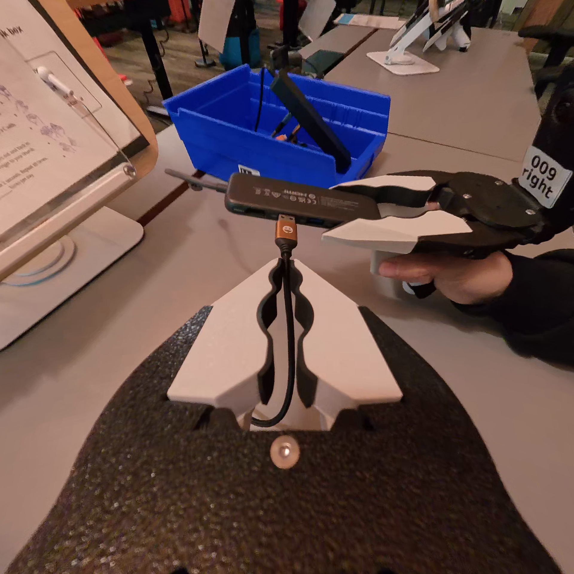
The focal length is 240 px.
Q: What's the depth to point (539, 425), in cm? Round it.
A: About 22 cm
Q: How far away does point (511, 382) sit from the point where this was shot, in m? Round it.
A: About 0.24 m
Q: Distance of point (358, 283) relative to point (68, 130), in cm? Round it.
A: About 34 cm
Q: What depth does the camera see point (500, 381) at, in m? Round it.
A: About 0.24 m
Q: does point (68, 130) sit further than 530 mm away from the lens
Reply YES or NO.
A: NO
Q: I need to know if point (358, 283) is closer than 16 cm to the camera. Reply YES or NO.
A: NO
